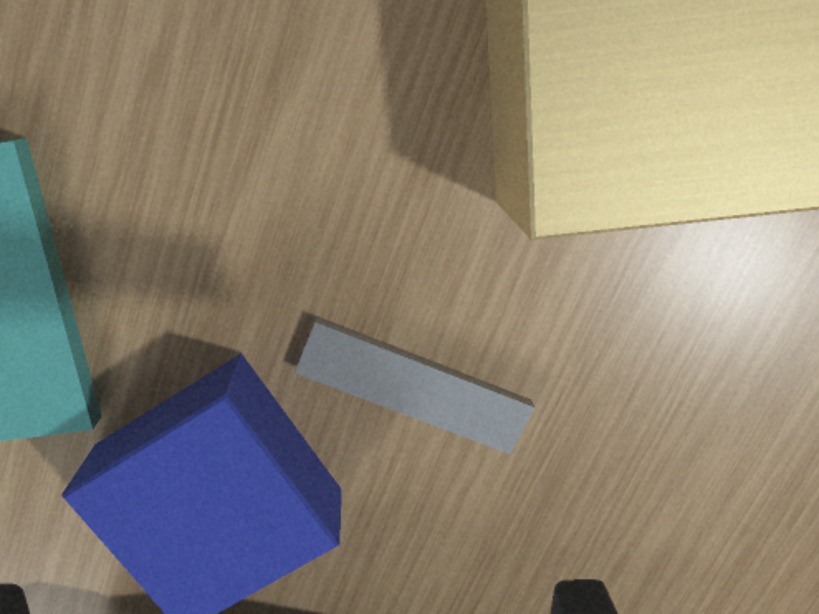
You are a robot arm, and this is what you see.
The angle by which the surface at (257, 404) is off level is 90°.
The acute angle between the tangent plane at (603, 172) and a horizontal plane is 0°.
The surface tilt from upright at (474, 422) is 90°.
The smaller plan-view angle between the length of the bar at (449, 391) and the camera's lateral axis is 23°.
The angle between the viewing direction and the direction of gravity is 17°.
